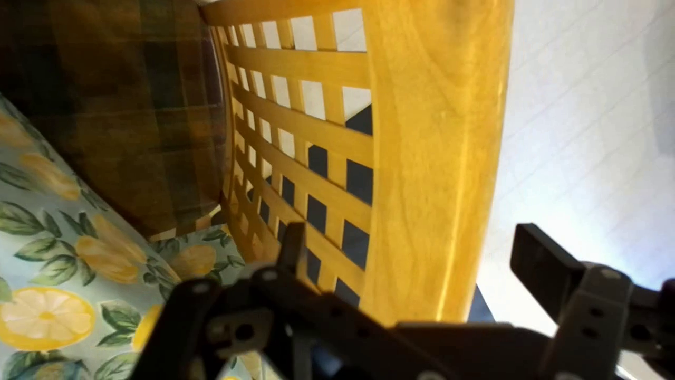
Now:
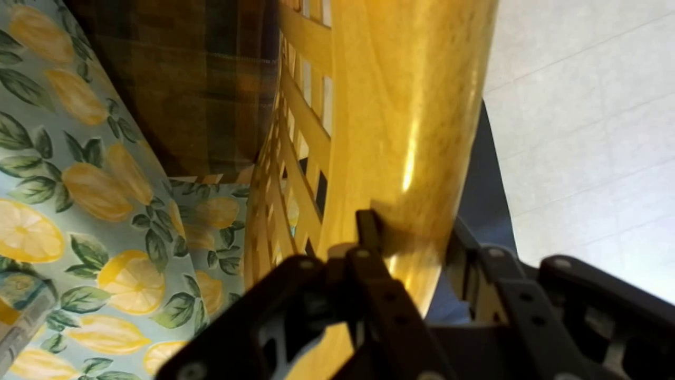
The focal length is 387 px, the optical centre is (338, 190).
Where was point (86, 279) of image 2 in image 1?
[120, 347]
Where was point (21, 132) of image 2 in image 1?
[30, 217]
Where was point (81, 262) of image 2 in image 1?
[114, 329]
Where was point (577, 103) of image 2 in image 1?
hidden
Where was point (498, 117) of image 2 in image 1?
hidden
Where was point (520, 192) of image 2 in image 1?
hidden
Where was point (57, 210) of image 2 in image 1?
[84, 283]
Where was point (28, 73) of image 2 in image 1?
[9, 162]
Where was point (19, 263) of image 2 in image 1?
[45, 353]
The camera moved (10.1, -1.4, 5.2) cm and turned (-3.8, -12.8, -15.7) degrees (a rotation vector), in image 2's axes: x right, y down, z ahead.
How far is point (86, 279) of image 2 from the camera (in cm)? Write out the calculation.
Same point in image 1: (120, 347)
Lens distortion: small
With the camera's turn undone = (120, 347) rotated by (3.8, 12.8, 15.7) degrees = (199, 258)
Shift in x = 199 − 86 = 113 px
Pixels from centre = 199 − 338 = -139 px
Depth = (focal length × move right − pixels from centre × move ahead) ÷ shift = (387 × 10.1 − (-139) × 5.2) ÷ 113 = (3908.7 − (-722.8)) ÷ 113 = 4631.5 ÷ 113 = 41.0 cm
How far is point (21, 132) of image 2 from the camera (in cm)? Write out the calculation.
Same point in image 1: (30, 217)
Lens distortion: small
With the camera's turn undone = (30, 217) rotated by (3.8, 12.8, 15.7) degrees = (157, 127)
Shift in x = 157 − 21 = 136 px
Pixels from centre = 157 − 338 = -181 px
Depth = (focal length × move right − pixels from centre × move ahead) ÷ shift = (387 × 10.1 − (-181) × 5.2) ÷ 136 = (3908.7 − (-941.2)) ÷ 136 = 4849.9 ÷ 136 = 35.7 cm
